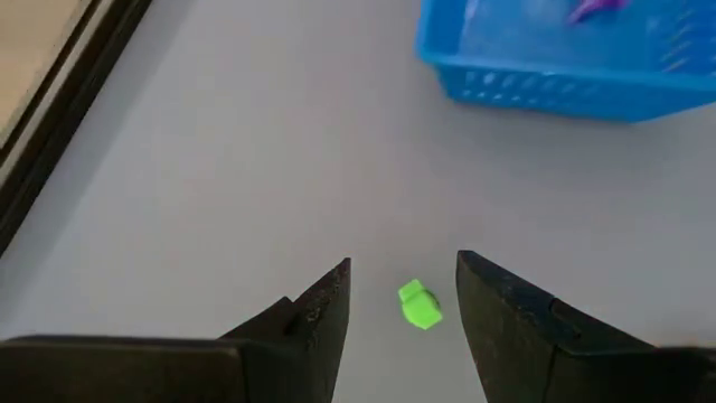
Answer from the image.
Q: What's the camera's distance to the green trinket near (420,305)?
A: The picture puts the green trinket near (420,305) at a depth of 14.9 cm.
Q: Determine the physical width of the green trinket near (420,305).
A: The physical width of the green trinket near (420,305) comes out to 1.5 cm.
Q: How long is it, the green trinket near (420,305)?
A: The estimated length of the green trinket near (420,305) is 2.2 cm.
